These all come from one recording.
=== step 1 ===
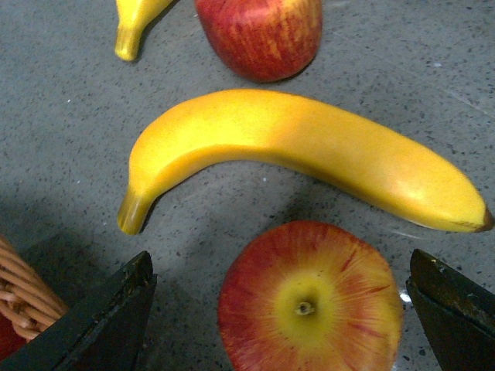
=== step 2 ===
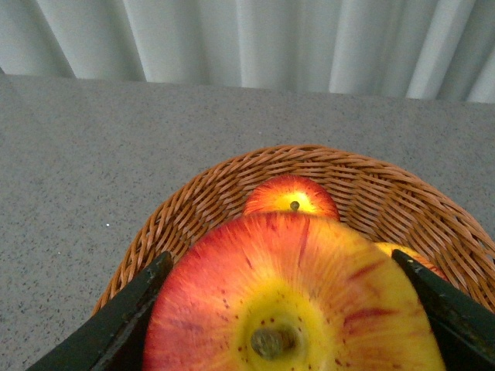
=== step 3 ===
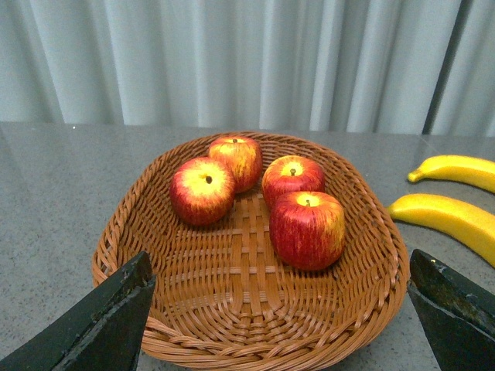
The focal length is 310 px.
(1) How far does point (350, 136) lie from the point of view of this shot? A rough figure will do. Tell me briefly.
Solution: Its depth is about 0.63 meters.
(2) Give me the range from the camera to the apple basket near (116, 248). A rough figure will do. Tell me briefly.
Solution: I'd estimate 0.23 meters.
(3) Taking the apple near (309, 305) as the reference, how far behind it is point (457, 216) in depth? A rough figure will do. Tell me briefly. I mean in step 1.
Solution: Estimated 0.03 meters.
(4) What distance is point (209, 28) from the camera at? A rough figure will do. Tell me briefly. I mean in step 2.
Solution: About 0.46 meters from the camera.
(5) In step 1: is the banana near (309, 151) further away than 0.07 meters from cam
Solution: Yep.
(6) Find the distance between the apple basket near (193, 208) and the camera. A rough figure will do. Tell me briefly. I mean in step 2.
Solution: It's 0.24 meters away.
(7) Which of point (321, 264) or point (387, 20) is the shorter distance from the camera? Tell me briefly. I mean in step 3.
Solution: I'd say point (321, 264).
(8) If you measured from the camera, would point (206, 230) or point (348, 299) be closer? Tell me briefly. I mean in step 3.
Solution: Point (348, 299) is nearer.
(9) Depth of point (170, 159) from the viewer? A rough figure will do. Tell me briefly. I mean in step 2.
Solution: Maybe 0.37 meters.
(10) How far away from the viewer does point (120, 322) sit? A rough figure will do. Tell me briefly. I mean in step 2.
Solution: It's 0.07 meters away.
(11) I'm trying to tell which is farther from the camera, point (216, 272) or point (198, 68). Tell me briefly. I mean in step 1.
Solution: Point (198, 68), by depth.
